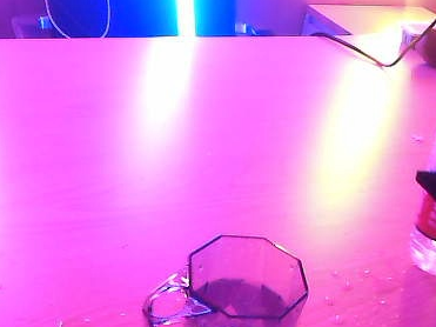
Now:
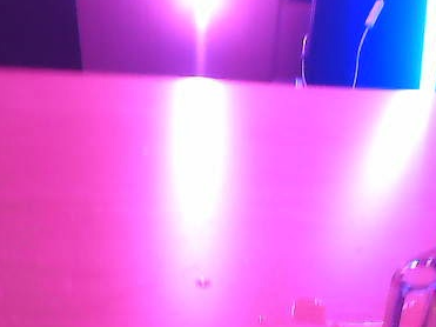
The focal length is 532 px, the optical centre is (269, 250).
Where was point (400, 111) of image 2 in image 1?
[161, 63]
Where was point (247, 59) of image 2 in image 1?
out of view
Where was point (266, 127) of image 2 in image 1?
[4, 104]
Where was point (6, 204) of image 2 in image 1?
out of view
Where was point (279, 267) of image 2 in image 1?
[38, 287]
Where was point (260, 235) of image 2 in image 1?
[12, 251]
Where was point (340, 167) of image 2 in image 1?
[96, 147]
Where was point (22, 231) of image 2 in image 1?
out of view
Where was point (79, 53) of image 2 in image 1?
out of view
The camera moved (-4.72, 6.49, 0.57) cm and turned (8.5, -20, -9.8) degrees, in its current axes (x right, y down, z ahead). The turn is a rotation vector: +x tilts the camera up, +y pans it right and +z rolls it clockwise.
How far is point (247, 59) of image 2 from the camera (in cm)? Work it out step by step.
In image 1: out of view, so can't triangulate
Depth ≈ 150.5 cm
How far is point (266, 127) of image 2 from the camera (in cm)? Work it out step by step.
In image 1: (4, 104)
Lens distortion: small
Corrected for the turn = (4, 104) rotated by (-8.5, 20, 9.8) degrees = (231, 173)
Disparity in y = 173 − 127 = 46 px
Pixels from centre = 173 − 250 = -77 px
Depth = (focal length × move down − pixels from centre × move ahead) / disparity = (532 × 6.49 − (-77) × 0.57) / 46 = (3452.68 − (-43.89)) / 46 = 3496.57 / 46 = 76.0 cm
